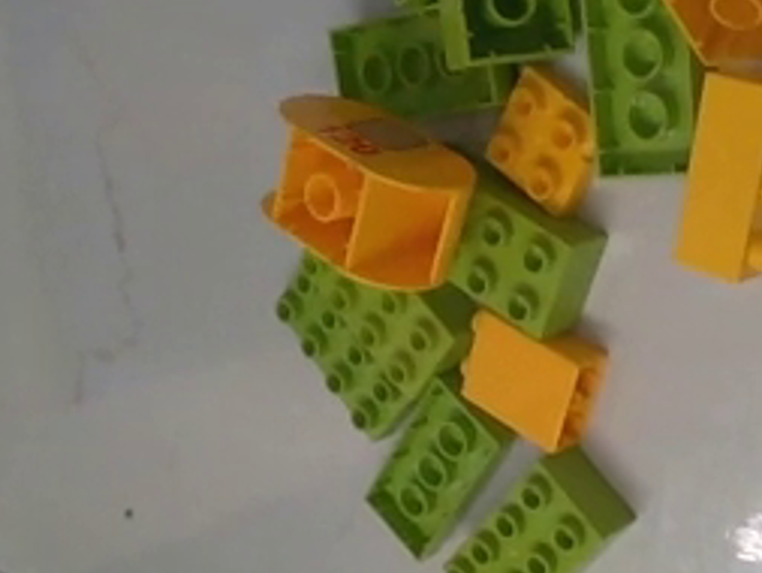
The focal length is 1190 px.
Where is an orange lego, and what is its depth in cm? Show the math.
Position in the image: (374, 197)
Edge pixels: (283, 167), (460, 226)
Apparent span = √((460 − 283)² + (226 − 167)²) = 187 px
Actual span ≈ 5.3 cm
Distance = focal length × actual span ÷ apparent span = 1190 × 5.3 ÷ 187 = 33.7 cm
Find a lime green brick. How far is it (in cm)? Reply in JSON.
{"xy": [561, 514], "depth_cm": 35.7}
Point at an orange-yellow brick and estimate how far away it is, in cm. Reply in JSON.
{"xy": [757, 179], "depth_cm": 27.7}
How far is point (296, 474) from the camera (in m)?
0.460
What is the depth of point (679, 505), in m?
0.354
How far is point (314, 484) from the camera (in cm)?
45.5
